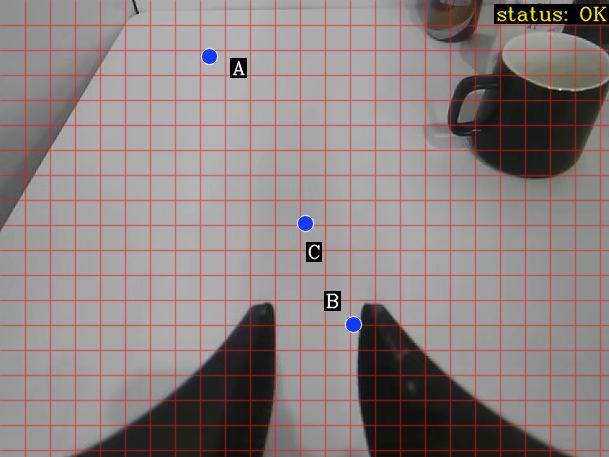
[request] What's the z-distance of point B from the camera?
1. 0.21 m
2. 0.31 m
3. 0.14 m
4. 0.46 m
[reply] 2. 0.31 m
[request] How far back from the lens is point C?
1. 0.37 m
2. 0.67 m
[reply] 1. 0.37 m
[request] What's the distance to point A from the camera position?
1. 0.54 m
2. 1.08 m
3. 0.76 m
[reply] 1. 0.54 m
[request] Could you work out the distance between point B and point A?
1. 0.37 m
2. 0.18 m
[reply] 1. 0.37 m
